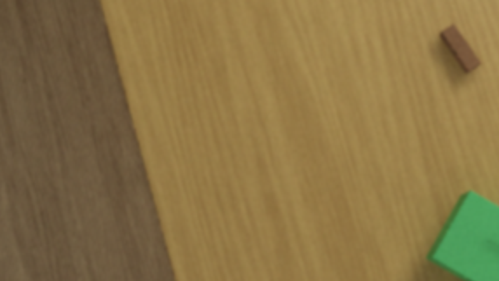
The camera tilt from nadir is 11 deg.
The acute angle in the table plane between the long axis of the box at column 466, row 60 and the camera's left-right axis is 57 deg.
